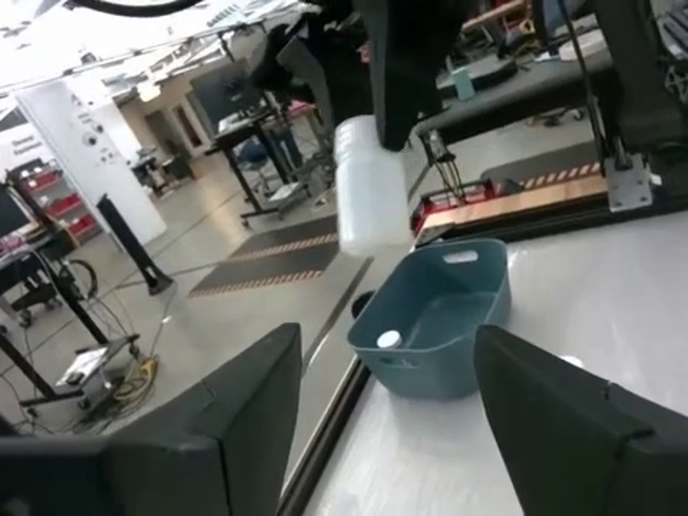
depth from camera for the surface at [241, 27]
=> 5.10 m.
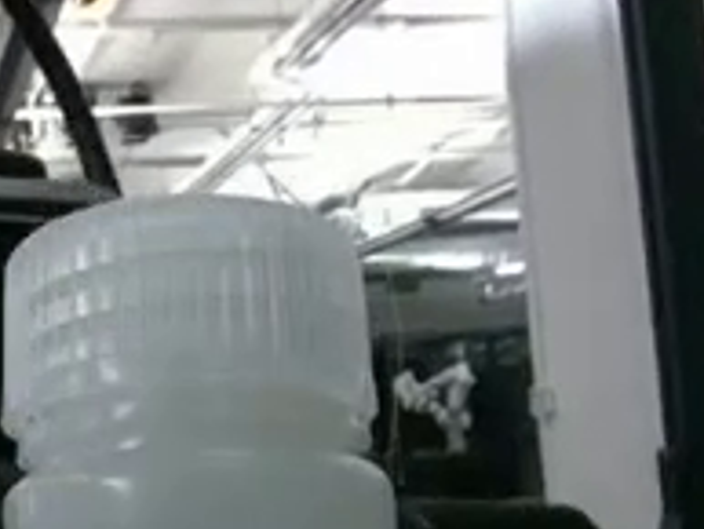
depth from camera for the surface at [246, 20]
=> 4.83 m.
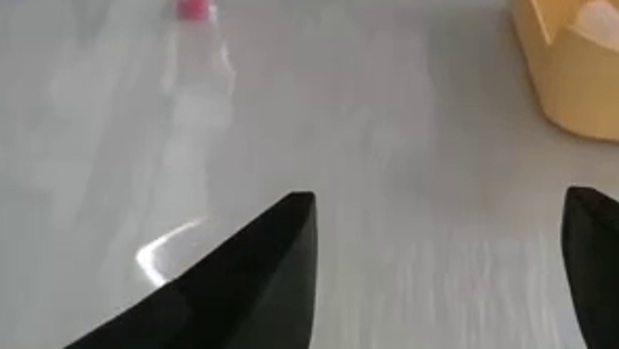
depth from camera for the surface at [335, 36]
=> 0.49 m.
